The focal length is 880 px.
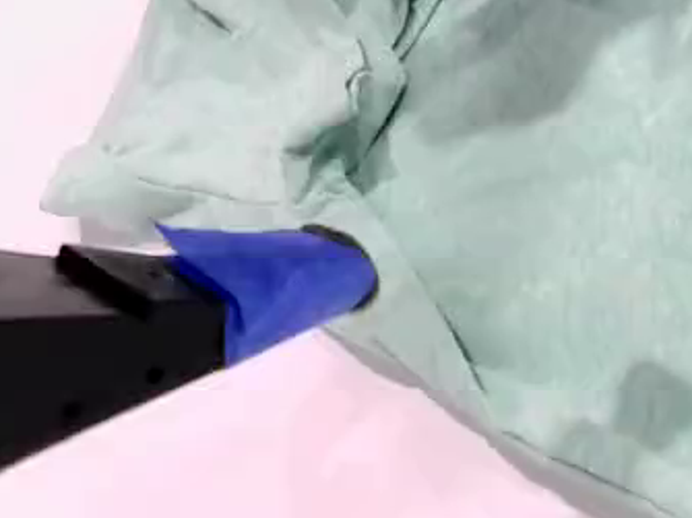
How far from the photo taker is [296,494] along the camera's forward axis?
0.232 m

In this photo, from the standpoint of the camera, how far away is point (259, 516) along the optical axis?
9.42 inches

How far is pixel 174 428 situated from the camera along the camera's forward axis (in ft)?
0.894

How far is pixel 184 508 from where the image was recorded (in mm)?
261

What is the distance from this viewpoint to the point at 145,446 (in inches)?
11.03

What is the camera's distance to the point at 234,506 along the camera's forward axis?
0.247m

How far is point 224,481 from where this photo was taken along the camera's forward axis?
252 mm

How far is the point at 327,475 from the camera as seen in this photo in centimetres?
22.6

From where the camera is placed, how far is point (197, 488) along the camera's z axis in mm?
259
